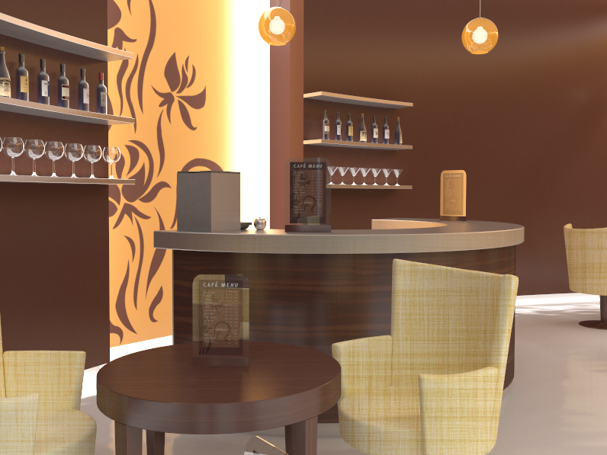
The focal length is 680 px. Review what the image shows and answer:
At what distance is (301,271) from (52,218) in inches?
71.8

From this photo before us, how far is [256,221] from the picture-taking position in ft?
13.1

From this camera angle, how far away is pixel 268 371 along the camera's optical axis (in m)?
2.41

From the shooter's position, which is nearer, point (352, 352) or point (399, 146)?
point (352, 352)

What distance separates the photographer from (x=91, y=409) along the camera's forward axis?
4.14 metres

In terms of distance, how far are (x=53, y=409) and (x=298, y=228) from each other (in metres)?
1.62

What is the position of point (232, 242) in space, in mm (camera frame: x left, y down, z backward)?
(379, 81, -3602)

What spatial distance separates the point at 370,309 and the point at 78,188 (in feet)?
7.31

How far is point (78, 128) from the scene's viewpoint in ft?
15.0

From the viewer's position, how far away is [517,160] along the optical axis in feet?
26.4

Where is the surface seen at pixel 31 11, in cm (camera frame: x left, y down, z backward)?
(168, -133, -419)

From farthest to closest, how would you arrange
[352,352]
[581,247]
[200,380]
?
[581,247] > [352,352] > [200,380]

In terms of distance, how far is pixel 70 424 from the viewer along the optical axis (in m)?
2.50

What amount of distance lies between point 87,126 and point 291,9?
277 centimetres

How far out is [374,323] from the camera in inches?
143

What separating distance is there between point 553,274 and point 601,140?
179cm

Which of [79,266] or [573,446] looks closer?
[573,446]

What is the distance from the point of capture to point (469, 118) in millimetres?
7762

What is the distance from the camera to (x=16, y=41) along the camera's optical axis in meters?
4.09

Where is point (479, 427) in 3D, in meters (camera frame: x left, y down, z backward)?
(-0.63, 0.72, -2.44)

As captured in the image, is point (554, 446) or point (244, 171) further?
point (244, 171)

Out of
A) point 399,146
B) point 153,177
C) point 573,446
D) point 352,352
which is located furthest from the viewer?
point 399,146

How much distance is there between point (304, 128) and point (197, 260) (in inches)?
120
